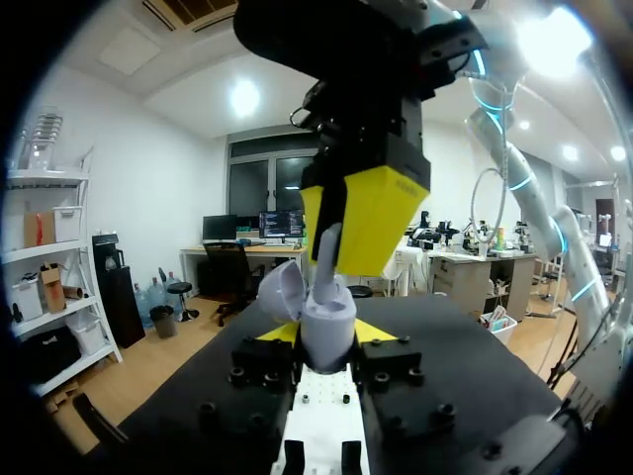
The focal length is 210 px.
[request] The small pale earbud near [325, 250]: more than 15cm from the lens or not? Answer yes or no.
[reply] No
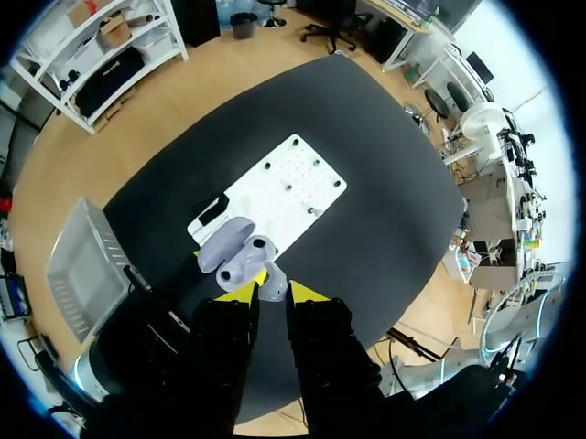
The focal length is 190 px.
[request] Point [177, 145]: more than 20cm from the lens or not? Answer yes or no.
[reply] Yes
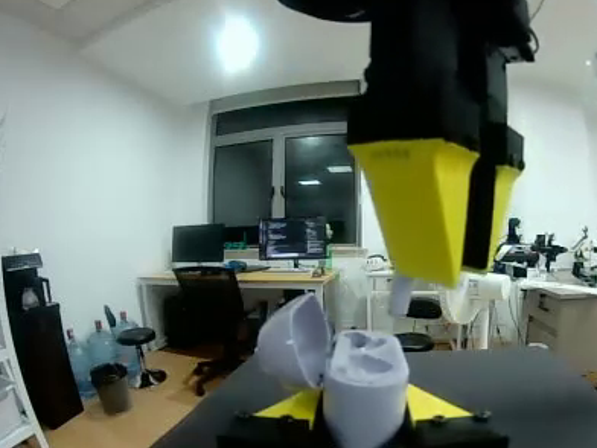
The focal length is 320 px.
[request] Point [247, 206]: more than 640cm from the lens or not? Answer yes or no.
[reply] No
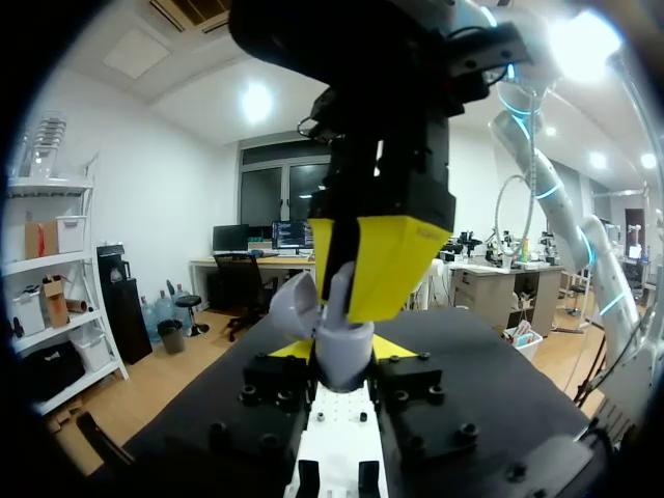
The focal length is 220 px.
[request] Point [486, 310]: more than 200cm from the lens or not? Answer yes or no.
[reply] No
